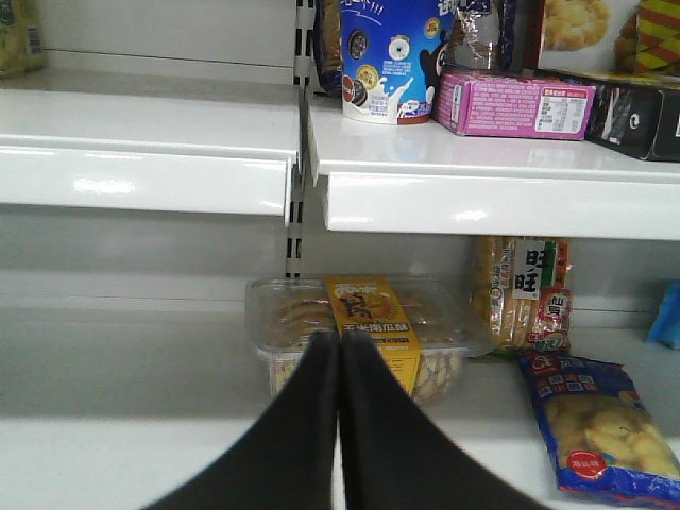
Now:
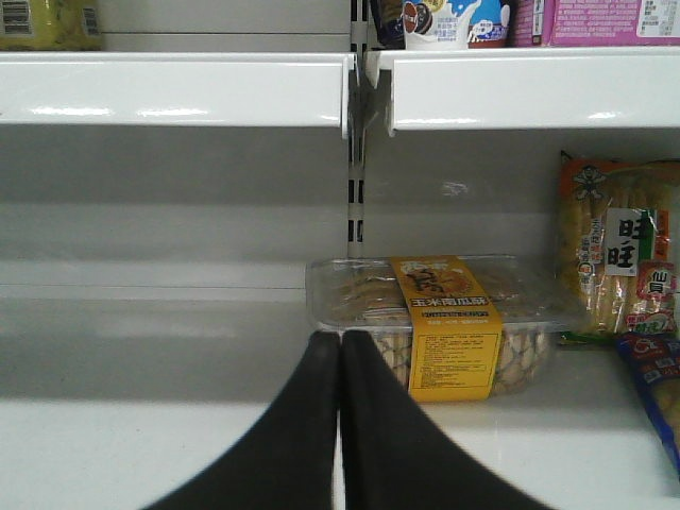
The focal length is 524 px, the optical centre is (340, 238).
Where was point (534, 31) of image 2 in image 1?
[452, 117]
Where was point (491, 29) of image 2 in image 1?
[417, 107]
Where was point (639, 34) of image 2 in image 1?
[536, 129]
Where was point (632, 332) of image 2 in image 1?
[532, 348]
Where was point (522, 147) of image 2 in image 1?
hidden
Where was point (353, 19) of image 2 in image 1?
[297, 53]
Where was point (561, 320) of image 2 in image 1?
[471, 345]
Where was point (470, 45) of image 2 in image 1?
[398, 120]
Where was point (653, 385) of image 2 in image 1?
[545, 399]
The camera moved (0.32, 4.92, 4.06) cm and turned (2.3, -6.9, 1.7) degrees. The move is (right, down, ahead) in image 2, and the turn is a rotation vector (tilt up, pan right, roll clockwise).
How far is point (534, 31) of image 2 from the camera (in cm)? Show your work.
In image 1: (452, 117)
Lens distortion: small
Without the rotation = (452, 117) rotated by (-2.3, 6.9, -1.7) degrees = (515, 131)
Parallax in y = 131 - 31 = 100 px
Pixels from centre = 131 - 238 = -107 px
Depth = (focal length * move down - pixels from centre * move ahead) / parallax = (524 * 4.92 - (-107) * 4.06) / 100 = (2578.08 - (-434.42)) / 100 = 3012.5 / 100 = 30.1 cm
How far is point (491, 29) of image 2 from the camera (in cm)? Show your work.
In image 1: (417, 107)
Lens distortion: small
Without the rotation = (417, 107) rotated by (-2.3, 6.9, -1.7) degrees = (478, 123)
Parallax in y = 123 - 29 = 94 px
Pixels from centre = 123 - 238 = -115 px
Depth = (focal length * move down - pixels from centre * move ahead) / parallax = (524 * 4.92 - (-115) * 4.06) / 94 = (2578.08 - (-466.9)) / 94 = 3044.98 / 94 = 32.4 cm
